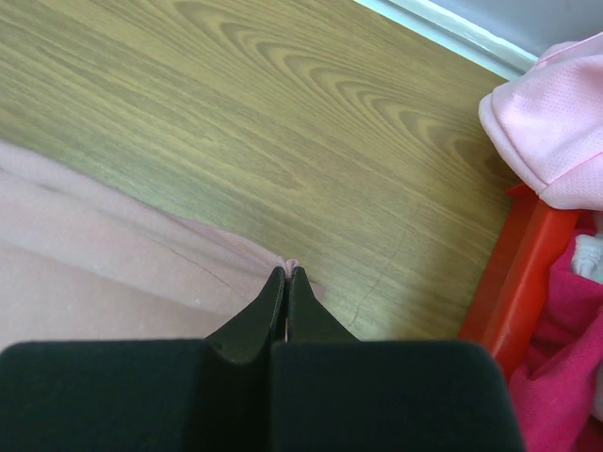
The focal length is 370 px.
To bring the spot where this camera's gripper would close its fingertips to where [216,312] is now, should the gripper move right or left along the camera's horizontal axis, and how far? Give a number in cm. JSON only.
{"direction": "left", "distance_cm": 4.6}

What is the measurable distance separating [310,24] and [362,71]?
0.050 metres

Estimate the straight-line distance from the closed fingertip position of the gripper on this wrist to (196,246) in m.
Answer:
0.099

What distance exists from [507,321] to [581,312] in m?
0.027

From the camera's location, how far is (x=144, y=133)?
0.242 meters

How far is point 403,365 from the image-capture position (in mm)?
32

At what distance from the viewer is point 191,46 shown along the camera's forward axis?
0.251m

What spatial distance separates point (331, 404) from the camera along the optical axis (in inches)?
1.19

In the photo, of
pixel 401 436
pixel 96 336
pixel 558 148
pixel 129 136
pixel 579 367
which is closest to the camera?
pixel 401 436

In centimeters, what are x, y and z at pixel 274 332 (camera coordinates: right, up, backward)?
(-0.7, -2.5, -8.7)

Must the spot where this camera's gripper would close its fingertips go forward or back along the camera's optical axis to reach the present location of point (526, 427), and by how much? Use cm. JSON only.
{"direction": "back", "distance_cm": 2.0}

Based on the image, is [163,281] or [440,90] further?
[440,90]

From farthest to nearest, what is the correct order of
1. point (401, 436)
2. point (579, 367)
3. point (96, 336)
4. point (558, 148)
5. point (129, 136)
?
point (129, 136), point (96, 336), point (558, 148), point (579, 367), point (401, 436)

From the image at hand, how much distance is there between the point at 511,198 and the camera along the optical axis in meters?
0.243

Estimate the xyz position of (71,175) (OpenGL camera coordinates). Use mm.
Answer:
(-147, 33, -231)

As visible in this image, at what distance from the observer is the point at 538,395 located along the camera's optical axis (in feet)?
0.416

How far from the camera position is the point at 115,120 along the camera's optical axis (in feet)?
0.795

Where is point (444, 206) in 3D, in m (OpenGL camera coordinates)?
(0.091, 0.014, -0.240)

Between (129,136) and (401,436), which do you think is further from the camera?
(129,136)

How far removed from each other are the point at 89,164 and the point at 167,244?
0.076 metres

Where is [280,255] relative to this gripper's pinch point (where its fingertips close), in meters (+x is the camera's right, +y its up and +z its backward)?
(-0.009, 0.002, -0.084)

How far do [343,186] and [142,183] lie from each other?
0.129 m

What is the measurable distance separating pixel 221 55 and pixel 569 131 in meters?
0.209

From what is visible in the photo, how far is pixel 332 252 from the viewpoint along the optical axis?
234 mm

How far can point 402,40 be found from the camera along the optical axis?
0.256m

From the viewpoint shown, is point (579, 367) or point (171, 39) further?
point (171, 39)

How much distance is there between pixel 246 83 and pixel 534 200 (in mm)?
191
